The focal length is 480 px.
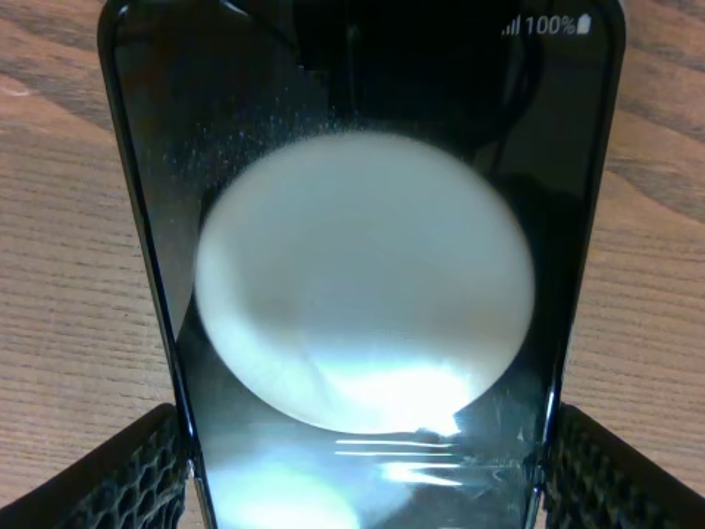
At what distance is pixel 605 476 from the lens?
7.1 centimetres

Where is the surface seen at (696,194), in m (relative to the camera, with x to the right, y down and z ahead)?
(0.093, -0.019, 0.124)

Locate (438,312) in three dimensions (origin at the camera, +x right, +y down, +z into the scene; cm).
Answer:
(1.5, 0.8, 8.2)

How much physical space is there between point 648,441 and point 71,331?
0.188 meters

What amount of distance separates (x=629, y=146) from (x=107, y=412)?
0.173 m

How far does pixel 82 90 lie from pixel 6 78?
0.018 metres

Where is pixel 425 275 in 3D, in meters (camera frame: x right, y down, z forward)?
(0.012, 0.002, 0.080)

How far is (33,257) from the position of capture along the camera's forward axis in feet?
0.444

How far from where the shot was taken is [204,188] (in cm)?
8.0

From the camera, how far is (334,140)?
7.5cm

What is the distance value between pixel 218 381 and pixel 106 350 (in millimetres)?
74

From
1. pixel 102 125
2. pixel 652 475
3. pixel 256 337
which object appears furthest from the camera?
pixel 102 125

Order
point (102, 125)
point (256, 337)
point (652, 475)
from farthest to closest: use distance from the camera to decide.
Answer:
point (102, 125) → point (256, 337) → point (652, 475)

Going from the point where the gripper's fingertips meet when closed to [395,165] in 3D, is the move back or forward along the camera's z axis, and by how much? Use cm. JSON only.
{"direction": "back", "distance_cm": 1.9}

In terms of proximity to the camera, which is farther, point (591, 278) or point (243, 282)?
point (591, 278)

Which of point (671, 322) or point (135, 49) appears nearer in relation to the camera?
point (135, 49)

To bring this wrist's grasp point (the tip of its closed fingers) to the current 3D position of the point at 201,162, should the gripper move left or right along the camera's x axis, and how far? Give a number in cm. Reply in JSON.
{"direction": "left", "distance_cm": 2.7}

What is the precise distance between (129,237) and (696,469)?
199mm

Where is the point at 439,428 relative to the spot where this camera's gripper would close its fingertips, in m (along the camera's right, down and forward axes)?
(0.014, -0.003, -0.005)

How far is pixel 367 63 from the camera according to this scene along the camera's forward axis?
72 millimetres

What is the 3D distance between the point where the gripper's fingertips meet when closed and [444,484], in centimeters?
1.9

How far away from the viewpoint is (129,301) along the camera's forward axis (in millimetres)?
140

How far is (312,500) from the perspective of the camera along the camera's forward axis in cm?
9.9

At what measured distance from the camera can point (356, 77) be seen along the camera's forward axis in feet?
0.238

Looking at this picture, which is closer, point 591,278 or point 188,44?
point 188,44

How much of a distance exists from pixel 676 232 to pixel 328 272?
0.105m

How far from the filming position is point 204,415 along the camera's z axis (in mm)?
95
